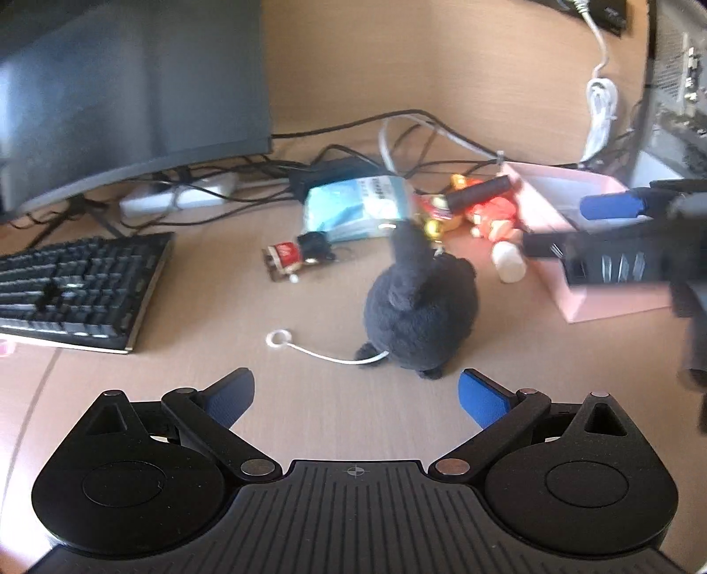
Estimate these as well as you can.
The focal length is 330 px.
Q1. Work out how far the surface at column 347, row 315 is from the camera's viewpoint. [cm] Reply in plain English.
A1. Looking through the camera, the surface at column 347, row 315 is about 25.8 centimetres away.

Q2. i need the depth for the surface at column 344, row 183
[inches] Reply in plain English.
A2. The camera sees the surface at column 344, row 183 at a depth of 13.3 inches.

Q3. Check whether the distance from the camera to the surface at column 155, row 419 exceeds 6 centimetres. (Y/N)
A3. Y

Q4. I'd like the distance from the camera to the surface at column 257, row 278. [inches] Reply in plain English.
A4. Along the camera's viewing axis, the surface at column 257, row 278 is 11.6 inches out.

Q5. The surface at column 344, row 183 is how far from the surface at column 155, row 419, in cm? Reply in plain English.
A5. The 3D distance between the surface at column 155, row 419 and the surface at column 344, row 183 comes to 30.4 centimetres.

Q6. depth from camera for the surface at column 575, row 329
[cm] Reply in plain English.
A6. The distance from the camera to the surface at column 575, row 329 is 24.0 centimetres.

